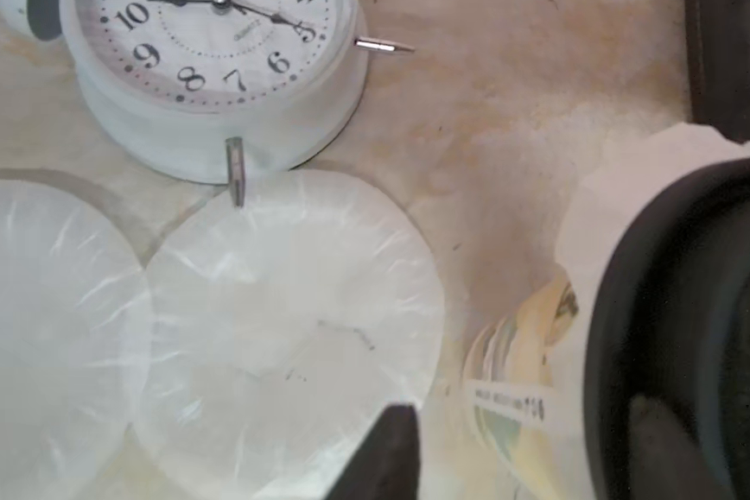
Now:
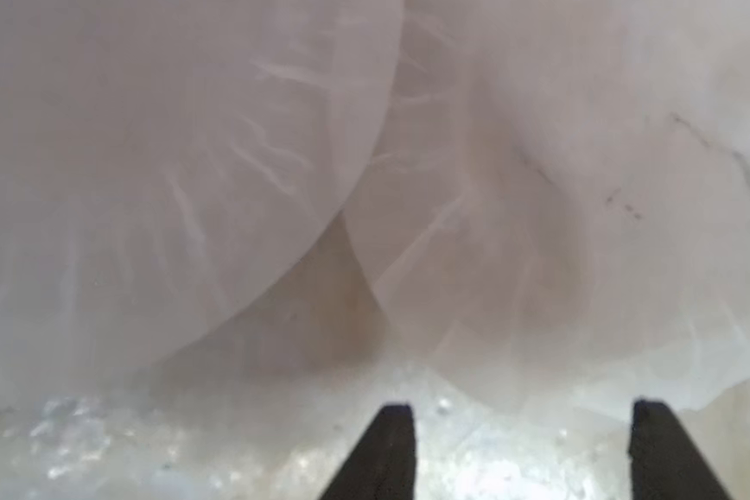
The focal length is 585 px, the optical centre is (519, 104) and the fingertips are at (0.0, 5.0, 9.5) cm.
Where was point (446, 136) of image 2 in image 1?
[187, 370]
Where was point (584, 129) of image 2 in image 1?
[268, 344]
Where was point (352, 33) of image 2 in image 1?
[129, 335]
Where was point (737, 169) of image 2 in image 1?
[357, 337]
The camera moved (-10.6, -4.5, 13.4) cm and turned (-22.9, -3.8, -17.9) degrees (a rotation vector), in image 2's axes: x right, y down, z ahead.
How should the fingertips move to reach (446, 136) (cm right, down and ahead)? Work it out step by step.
Same point in image 1: (187, 370)
Lens distortion: small
Without the rotation = (187, 370) rotated by (22.9, 3.8, 17.9) degrees = (229, 23)
Shift in x = 229 − 446 = -217 px
Pixels from centre = 229 − 519 = -290 px
Depth = (focal length × move right − pixels from centre × move ahead) / shift = (585 × (-10.6) − (-290) × 13.4) / (-217) = (-6201 − (-3886)) / (-217) = -2315 / (-217) = 10.7 cm
Right of the camera = (x − centre x) × depth / focal length = (446 − 519) × 10.7 / 585 = -1.3 cm
Down from the camera = (y − centre y) × depth / focal length = (136 − 104) × 10.7 / 585 = 0.6 cm
From the fingertips = (right, down, depth) − fingertips = (-1.3, 0.6, 10.7) − (0.0, 5.0, 9.5) = (-1.3, -4.4, 1.2) cm
Would closing now pinch that exact spot? no
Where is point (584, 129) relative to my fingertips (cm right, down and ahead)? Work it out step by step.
Same point in image 1: (268, 344)
Lens distortion: small
Without the rotation = (268, 344) rotated by (22.9, 3.8, 17.9) degrees = (302, 24)
Shift in x = 302 − 584 = -282 px
Pixels from centre = 302 − 519 = -217 px
Depth = (focal length × move right − pixels from centre × move ahead) / shift = (585 × (-10.6) − (-217) × 13.4) / (-282) = (-6201 − (-2907.8)) / (-282) = -3293.2 / (-282) = 11.7 cm
Right of the camera = (x − centre x) × depth / focal length = (584 − 519) × 11.7 / 585 = 1.3 cm
Down from the camera = (y − centre y) × depth / focal length = (129 − 104) × 11.7 / 585 = 0.5 cm
From the fingertips = (right, down, depth) − fingertips = (1.3, 0.5, 11.7) − (0.0, 5.0, 9.5) = (1.3, -4.5, 2.2) cm
Would closing now pinch that exact spot? no
